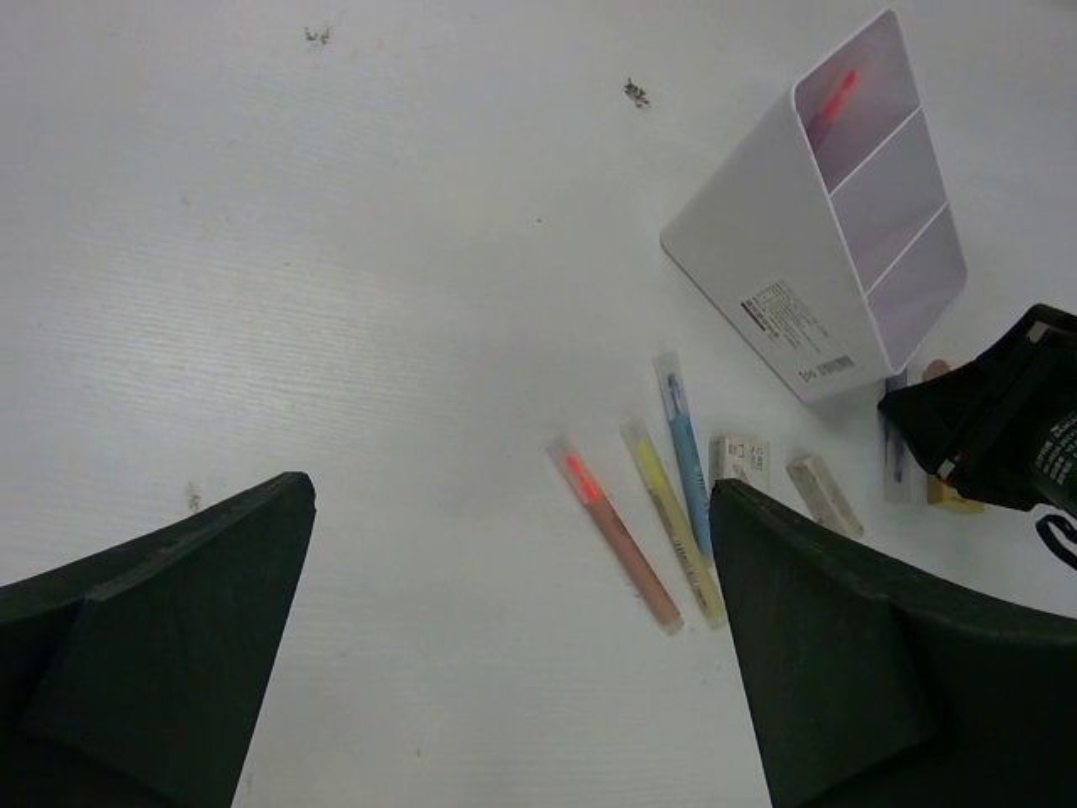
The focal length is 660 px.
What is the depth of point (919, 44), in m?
0.523
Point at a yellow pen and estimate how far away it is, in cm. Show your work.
Position in the image: (633, 433)
Edges: (629, 421), (721, 625)
Apparent span = √((721 - 629)² + (625 - 421)²) = 224 px
Real span ≈ 12.0 cm
Distance from the camera = focal length × real span / apparent span = 660 × 12.0 / 224 = 35.4 cm
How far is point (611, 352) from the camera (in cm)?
37.5
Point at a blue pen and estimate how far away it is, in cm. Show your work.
Position in the image: (667, 366)
Edges: (665, 353), (710, 559)
Apparent span = √((710 - 665)² + (559 - 353)²) = 211 px
Real span ≈ 11.8 cm
Distance from the camera = focal length × real span / apparent span = 660 × 11.8 / 211 = 36.9 cm
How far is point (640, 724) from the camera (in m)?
0.328
